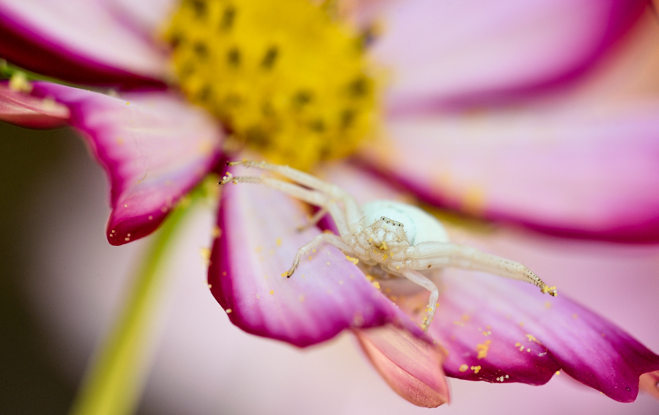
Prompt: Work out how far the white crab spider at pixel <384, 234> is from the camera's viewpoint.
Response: Approximately 0.052 meters

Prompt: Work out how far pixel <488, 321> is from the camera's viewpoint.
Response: Approximately 0.059 meters

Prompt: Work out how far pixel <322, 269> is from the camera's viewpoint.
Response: Approximately 0.052 meters

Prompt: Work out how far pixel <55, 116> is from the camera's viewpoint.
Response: Approximately 0.050 meters

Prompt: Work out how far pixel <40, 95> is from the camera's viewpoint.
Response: Approximately 0.050 meters

